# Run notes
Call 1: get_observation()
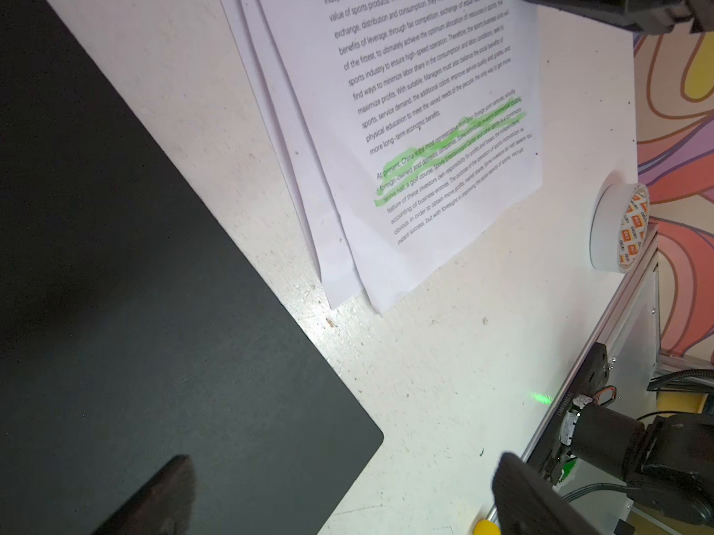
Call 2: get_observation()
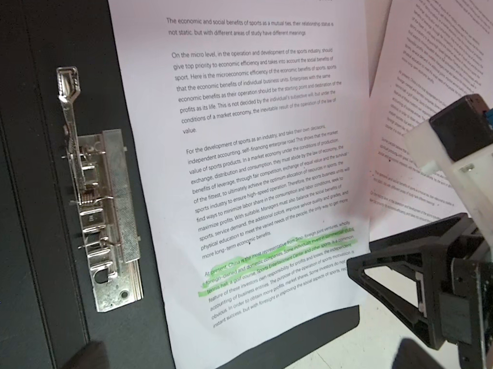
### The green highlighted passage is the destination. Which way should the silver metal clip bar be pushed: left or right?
right

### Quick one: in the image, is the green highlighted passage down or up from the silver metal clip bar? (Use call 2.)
down

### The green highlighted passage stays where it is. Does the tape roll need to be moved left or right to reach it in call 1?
left

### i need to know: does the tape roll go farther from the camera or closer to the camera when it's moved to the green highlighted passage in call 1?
closer

